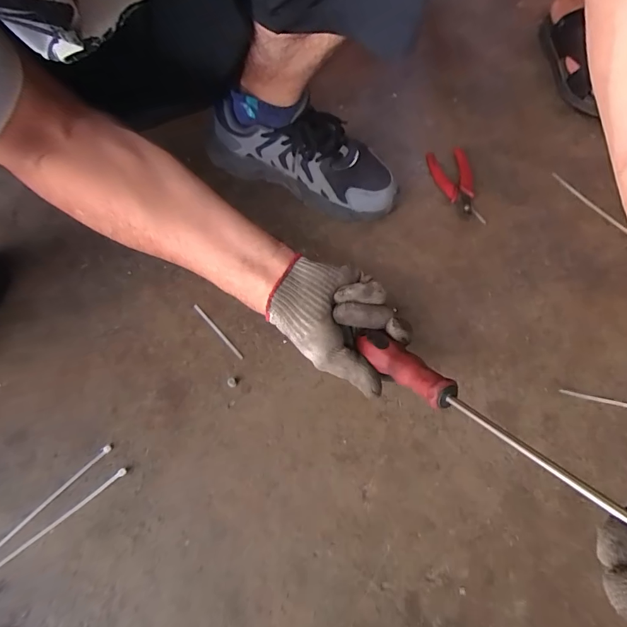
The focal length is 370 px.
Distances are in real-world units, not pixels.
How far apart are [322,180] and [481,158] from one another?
0.254 meters

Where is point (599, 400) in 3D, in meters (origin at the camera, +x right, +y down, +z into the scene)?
(0.296, 0.090, 0.382)

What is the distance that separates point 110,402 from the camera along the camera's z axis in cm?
41.3

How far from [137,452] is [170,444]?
3.5 cm

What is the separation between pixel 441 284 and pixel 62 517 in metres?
0.472

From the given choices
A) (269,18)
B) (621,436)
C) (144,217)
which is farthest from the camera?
(621,436)

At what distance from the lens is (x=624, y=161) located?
6.92 inches

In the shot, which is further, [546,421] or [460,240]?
[460,240]

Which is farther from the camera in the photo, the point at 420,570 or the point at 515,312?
the point at 515,312

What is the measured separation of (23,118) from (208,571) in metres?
0.397

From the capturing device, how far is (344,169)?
46.4cm

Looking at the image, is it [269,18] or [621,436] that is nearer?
[269,18]

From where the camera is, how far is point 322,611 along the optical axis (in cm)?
32.1

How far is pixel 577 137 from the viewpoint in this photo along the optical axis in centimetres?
56.1

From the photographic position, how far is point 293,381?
0.408 metres

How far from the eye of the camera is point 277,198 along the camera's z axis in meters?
0.519

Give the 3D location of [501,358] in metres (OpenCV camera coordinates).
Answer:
(0.207, 0.050, 0.407)

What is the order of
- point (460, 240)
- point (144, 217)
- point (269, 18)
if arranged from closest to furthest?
point (269, 18), point (144, 217), point (460, 240)

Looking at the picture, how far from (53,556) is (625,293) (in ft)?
2.220

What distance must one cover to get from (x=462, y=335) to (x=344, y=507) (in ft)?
0.735

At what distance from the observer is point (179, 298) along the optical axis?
0.464 m

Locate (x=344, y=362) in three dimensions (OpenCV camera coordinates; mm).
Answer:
(27, 42, 317)

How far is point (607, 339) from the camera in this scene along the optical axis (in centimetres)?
41.5
